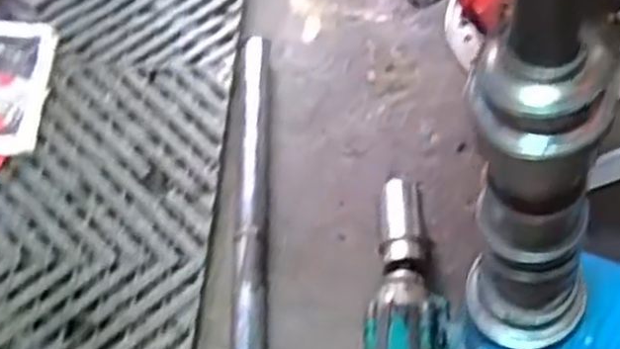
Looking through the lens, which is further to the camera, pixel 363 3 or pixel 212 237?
pixel 363 3

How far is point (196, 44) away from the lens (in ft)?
2.663

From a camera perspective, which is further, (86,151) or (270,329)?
(86,151)

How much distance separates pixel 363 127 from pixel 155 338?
10.55 inches

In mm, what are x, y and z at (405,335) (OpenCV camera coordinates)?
(71, 120, 578)

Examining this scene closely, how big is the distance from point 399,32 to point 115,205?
12.81 inches

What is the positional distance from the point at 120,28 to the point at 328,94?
215 mm

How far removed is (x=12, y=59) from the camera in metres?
0.805

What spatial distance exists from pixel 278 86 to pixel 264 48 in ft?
0.121

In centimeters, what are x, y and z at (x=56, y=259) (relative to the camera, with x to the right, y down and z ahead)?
(-20.5, 7.3, 69.9)

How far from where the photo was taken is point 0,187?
745 millimetres

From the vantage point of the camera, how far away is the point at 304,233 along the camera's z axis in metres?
0.699

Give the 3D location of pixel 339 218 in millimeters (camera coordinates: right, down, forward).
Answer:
(27, 40, 709)

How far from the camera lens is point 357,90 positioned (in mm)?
784

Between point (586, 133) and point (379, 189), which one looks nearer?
point (586, 133)

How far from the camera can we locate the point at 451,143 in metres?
0.746

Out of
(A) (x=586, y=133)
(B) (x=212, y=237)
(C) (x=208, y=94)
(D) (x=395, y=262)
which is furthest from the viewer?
(C) (x=208, y=94)

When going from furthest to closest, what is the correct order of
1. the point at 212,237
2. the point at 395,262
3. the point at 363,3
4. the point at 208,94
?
the point at 363,3
the point at 208,94
the point at 212,237
the point at 395,262

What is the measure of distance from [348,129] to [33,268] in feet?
0.967

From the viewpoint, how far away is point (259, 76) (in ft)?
2.546

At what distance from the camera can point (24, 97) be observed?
787 mm

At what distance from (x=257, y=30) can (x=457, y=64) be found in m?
0.200

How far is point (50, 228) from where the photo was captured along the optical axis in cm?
71.6
